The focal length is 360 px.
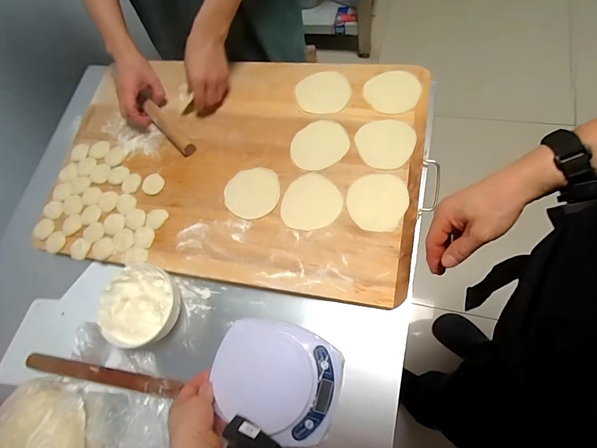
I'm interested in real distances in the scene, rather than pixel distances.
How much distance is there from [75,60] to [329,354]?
1.109 m

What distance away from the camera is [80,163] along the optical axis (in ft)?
2.299

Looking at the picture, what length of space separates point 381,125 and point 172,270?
430 millimetres

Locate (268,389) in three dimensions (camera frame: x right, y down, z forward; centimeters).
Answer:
(-4.2, 23.1, 50.6)

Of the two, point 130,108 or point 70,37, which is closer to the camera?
point 130,108

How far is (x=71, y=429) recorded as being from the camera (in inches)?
21.26

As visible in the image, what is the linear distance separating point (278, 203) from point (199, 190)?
0.484 ft

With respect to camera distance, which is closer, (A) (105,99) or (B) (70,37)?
(A) (105,99)

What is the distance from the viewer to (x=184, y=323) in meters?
0.597

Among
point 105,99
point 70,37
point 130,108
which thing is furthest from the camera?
point 70,37

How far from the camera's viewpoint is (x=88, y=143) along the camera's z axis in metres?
0.721

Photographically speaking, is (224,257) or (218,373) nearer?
(218,373)

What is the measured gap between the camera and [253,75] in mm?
713

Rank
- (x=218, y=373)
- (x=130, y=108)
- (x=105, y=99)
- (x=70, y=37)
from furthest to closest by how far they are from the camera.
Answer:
(x=70, y=37), (x=105, y=99), (x=130, y=108), (x=218, y=373)

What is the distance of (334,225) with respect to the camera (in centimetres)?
56.9

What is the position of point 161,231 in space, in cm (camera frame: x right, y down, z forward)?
(-23.6, 1.3, 62.3)

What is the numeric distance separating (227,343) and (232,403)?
8.1cm

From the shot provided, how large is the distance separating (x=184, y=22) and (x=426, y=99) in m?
0.466

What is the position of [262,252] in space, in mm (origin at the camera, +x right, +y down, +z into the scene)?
(-57, 45, 581)

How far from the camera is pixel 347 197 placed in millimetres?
593

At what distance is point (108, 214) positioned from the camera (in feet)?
2.148

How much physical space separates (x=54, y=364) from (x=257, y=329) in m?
0.347

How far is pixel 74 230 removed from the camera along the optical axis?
656mm
